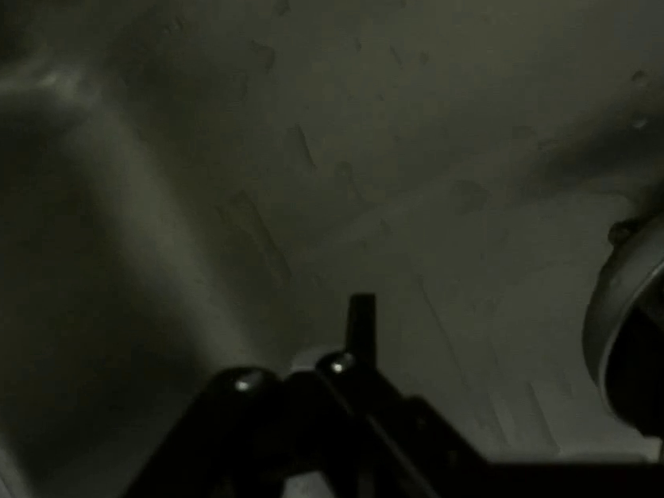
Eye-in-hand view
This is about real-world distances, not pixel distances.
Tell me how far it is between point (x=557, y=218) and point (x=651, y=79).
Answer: Around 2.2 inches
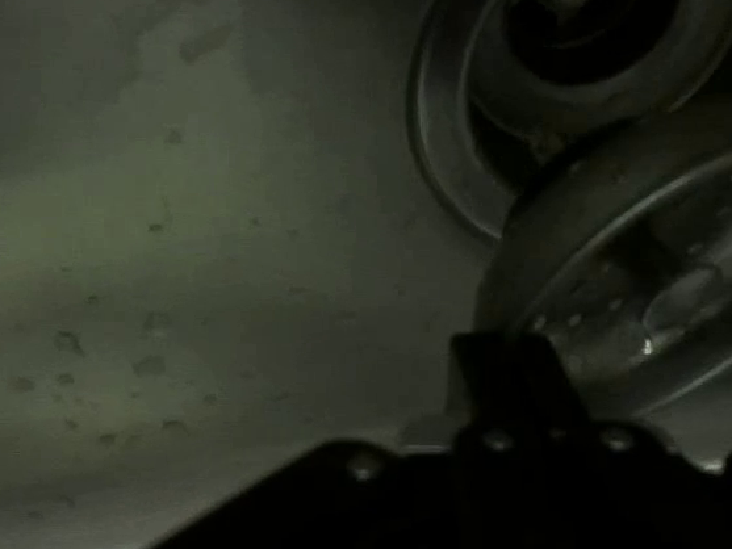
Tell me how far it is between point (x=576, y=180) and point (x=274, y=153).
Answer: Around 3.6 inches
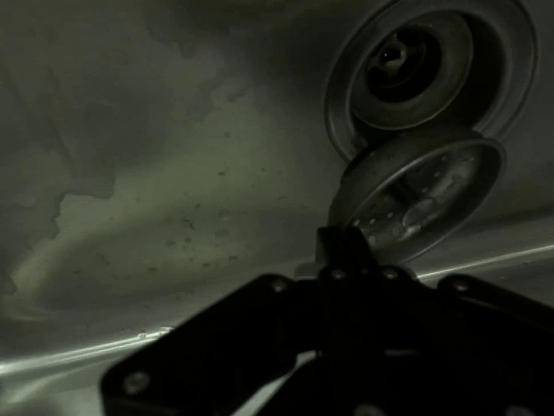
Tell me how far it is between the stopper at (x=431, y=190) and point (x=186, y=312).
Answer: Around 7.0 inches
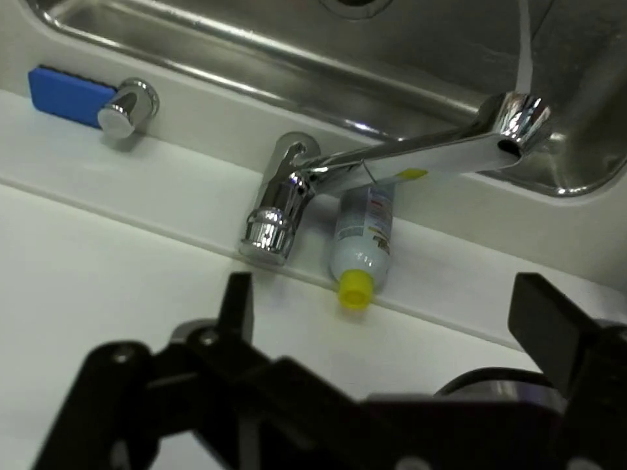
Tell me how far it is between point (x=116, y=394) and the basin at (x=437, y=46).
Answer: Around 25.6 inches
